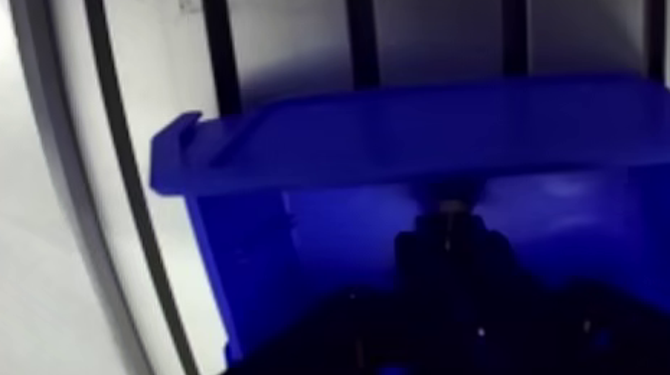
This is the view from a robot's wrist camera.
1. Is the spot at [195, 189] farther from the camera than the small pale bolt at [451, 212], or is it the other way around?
The small pale bolt at [451, 212].
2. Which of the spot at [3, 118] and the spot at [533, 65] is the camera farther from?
The spot at [3, 118].
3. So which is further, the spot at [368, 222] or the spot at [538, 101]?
The spot at [368, 222].
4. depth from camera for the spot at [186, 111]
19.8 cm.
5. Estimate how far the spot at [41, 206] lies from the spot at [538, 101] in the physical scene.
19.9 cm.
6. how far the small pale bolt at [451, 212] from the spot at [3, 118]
18.1 cm.
